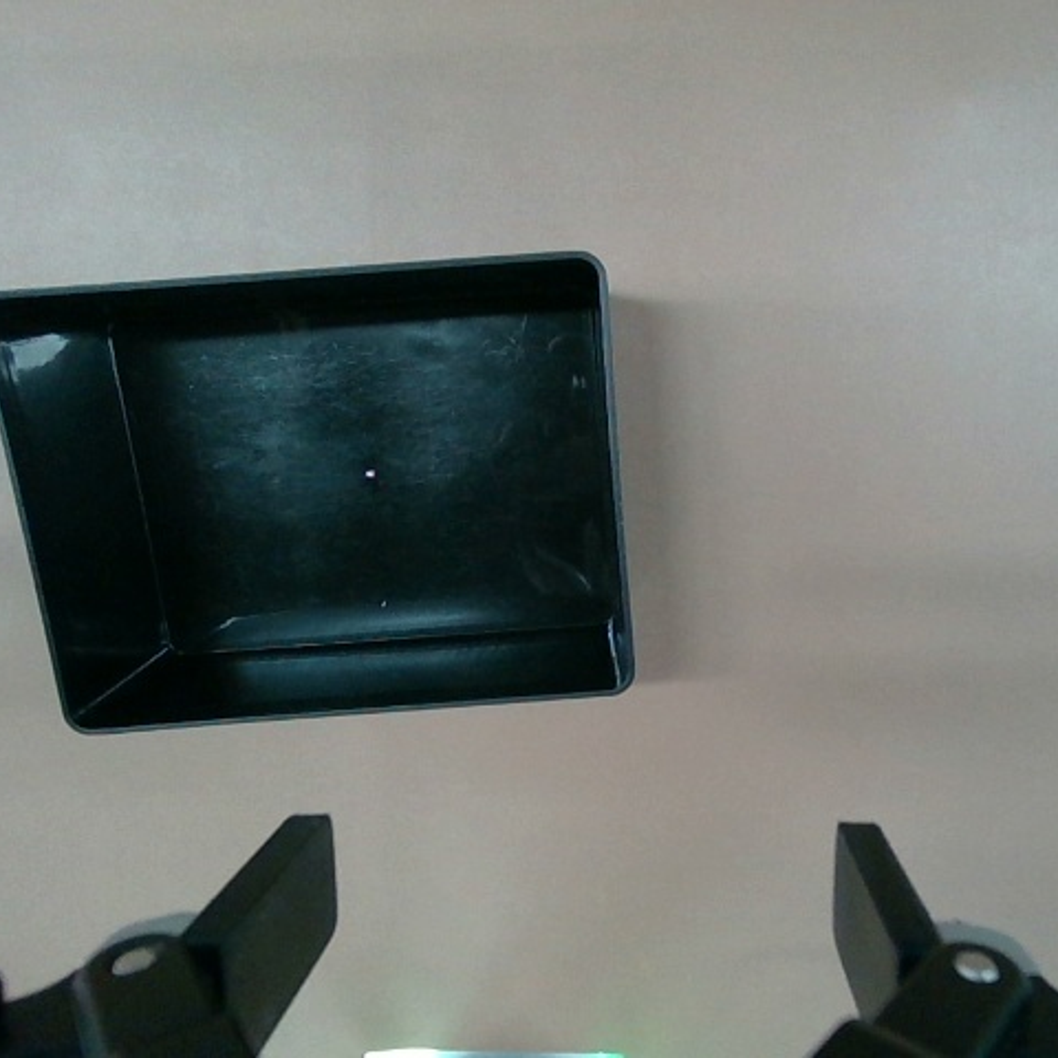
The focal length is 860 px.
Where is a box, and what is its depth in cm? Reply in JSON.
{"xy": [314, 494], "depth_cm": 55.3}
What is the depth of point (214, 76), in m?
0.501
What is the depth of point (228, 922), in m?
0.116
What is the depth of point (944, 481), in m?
0.565
